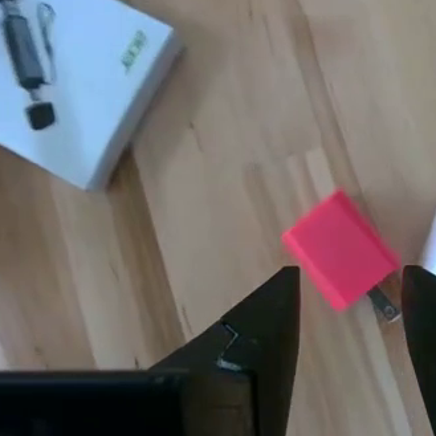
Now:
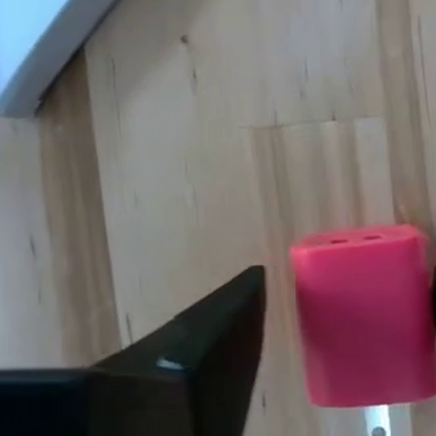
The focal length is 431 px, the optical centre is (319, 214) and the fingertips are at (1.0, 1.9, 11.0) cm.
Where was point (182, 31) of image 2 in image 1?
[189, 121]
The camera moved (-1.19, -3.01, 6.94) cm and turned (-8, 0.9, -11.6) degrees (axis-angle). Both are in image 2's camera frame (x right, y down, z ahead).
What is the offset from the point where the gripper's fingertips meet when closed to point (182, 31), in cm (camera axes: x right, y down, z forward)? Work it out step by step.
In image 1: (189, 121)
Lens distortion: small
Corrected for the turn = (189, 121) rotated by (8, -0.9, 11.6) degrees = (204, 29)
Parallax in x = 204 − 182 = 22 px
Pixels from centre = 204 − 319 = -115 px
Depth = (focal length × move right − pixels from centre × move ahead) / parallax = (431 × (-1.19) − (-115) × 6.94) / 22 = (-512.89 − (-798.1)) / 22 = 285.21 / 22 = 13.0 cm
Right of the camera = (x − centre x) × depth / focal length = (182 − 319) × 13.0 / 431 = -4.1 cm
Down from the camera = (y − centre y) × depth / focal length = (31 − 214) × 13.0 / 431 = -5.5 cm
Offset = (right, down, depth) − fingertips = (-4.1, -5.5, 13.0) − (1.0, 1.9, 11.0) = (-5.1, -7.4, 2.0) cm
Between the fingers? no
